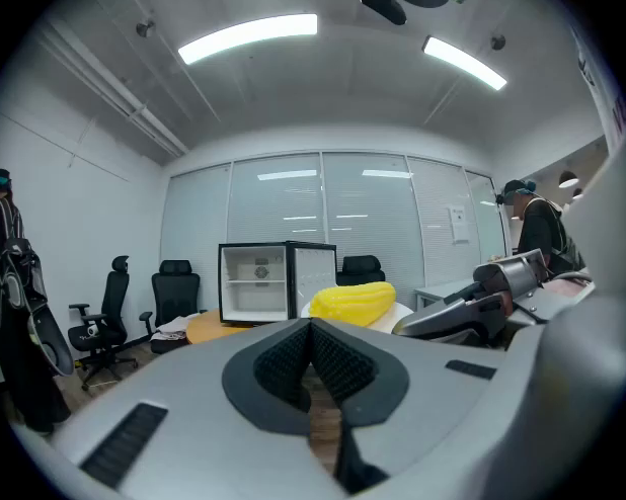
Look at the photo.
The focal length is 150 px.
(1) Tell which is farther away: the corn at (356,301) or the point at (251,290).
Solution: The point at (251,290).
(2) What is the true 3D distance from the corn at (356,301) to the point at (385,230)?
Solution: Roughly 1.55 metres.
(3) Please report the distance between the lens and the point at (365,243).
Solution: Roughly 1.50 metres.
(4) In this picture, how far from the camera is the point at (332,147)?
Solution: Roughly 1.60 metres.
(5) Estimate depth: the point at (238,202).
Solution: Roughly 1.54 metres.
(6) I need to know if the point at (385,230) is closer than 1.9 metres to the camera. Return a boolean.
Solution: True
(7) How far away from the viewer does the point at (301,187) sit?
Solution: Roughly 1.56 metres.
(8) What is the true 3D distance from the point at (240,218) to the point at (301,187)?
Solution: Roughly 0.73 metres.
